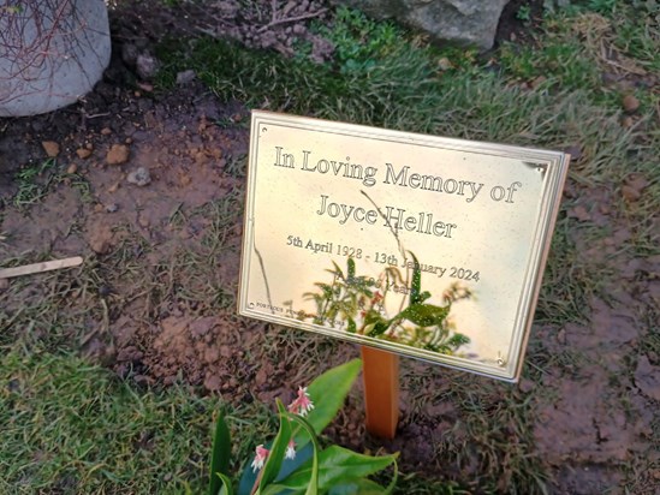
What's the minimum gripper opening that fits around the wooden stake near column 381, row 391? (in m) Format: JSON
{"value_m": 0.026}
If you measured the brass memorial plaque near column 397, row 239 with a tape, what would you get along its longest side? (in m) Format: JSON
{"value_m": 0.204}
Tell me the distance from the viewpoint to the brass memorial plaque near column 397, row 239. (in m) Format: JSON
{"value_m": 0.670}
